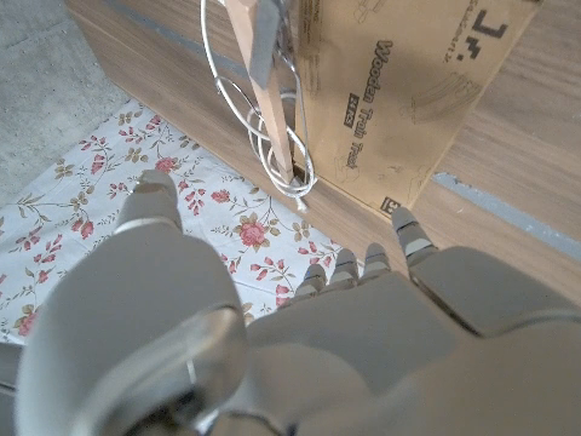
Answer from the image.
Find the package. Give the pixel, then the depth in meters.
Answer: (x=412, y=84), 0.195 metres
